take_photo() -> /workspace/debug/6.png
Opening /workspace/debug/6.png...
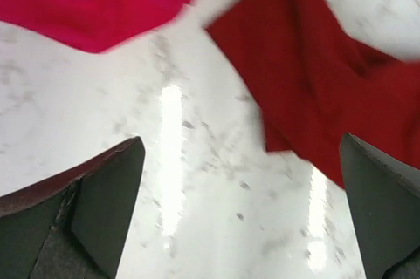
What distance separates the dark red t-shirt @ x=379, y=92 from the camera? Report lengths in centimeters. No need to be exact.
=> 33 centimeters
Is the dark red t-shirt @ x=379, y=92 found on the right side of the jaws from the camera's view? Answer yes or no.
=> yes
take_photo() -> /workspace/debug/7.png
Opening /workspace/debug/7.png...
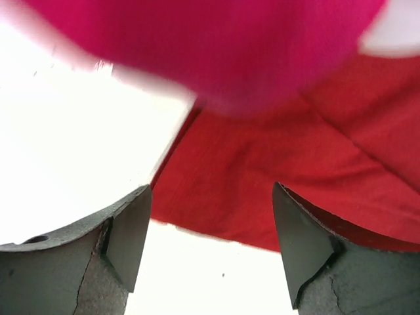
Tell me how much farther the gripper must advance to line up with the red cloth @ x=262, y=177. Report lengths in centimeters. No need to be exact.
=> 5 centimeters
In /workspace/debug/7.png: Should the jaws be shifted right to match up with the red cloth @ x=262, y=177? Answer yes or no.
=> yes
